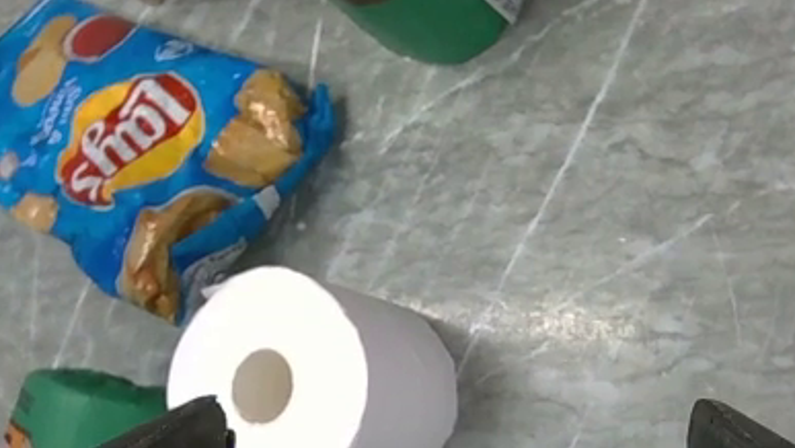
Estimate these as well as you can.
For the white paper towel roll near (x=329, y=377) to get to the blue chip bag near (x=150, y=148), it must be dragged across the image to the left.
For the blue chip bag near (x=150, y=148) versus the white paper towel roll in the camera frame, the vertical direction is up.
